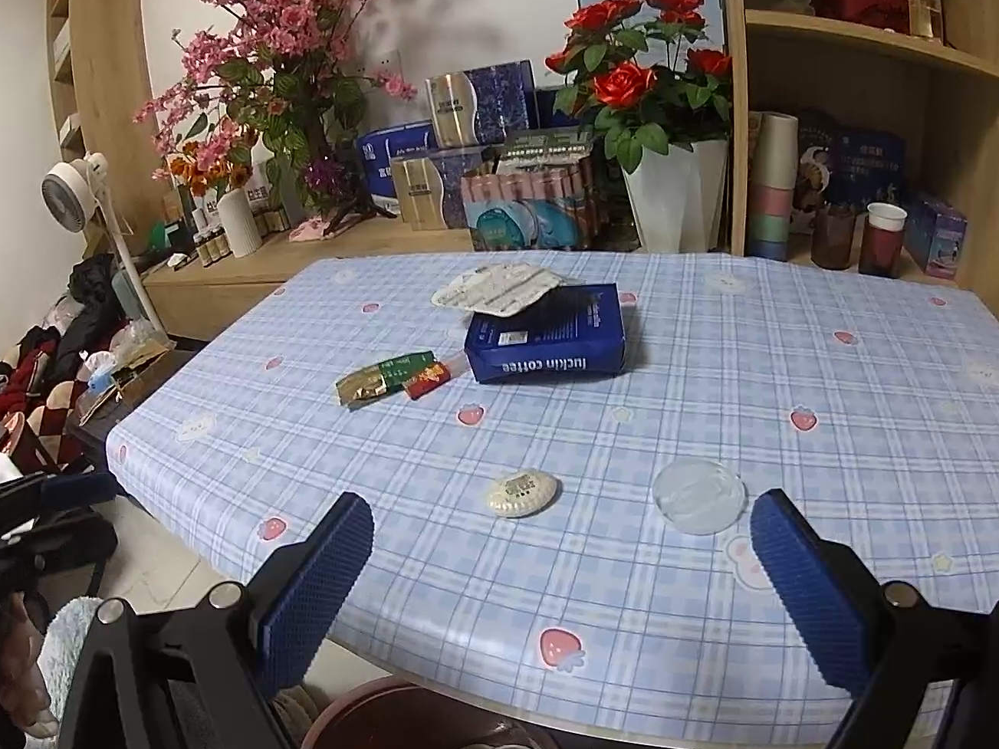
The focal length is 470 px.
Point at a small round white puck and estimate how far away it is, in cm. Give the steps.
Pixel: (522, 494)
Edges: (487, 506), (559, 482)
Size in pixels = √((559 - 487)² + (506 - 482)²) = 76 px
True size ≈ 5.6 cm
Depth = focal length · true size / size in pixels = 470 · 5.6 / 76 = 34.6 cm
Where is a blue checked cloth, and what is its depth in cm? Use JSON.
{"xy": [870, 411], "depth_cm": 36.8}
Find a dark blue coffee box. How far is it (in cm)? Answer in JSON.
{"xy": [551, 333], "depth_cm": 44.7}
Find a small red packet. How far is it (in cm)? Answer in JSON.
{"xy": [428, 381], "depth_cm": 45.7}
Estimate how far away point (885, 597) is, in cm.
6.4
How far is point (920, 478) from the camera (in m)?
0.298
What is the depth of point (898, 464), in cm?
31.4
